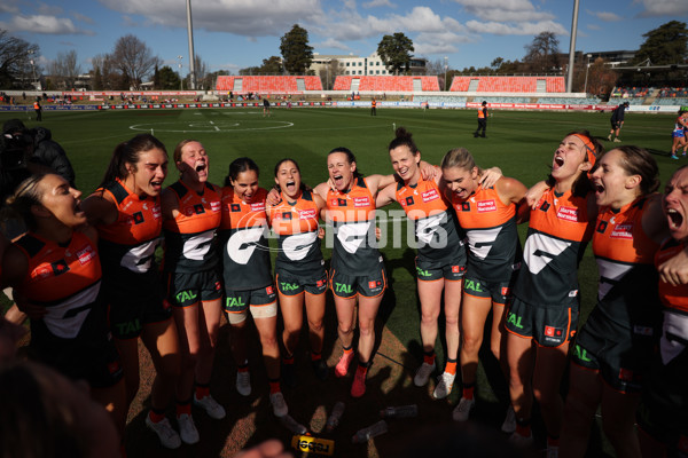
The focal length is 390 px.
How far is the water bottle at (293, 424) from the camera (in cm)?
405.9
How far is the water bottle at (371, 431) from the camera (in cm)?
390.0
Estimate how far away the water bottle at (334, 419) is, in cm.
414.5
